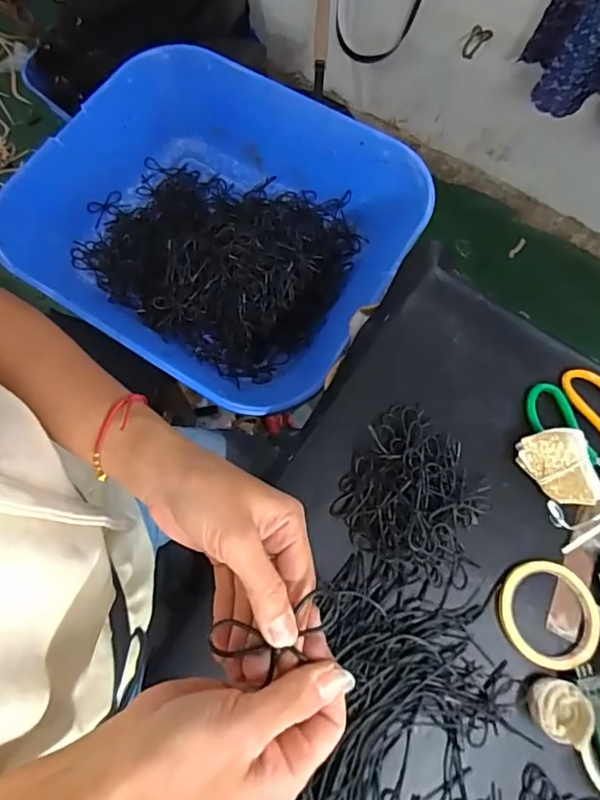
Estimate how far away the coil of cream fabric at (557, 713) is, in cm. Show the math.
Edges: (560, 679), (560, 745)
Real size ≈ 6.1 cm
Size in the image = 745 − 679 = 66 px
Focal length ≈ 550 px
Distance = focal length × real size ÷ size in the image = 550 × 6.1 ÷ 66 = 50.8 cm
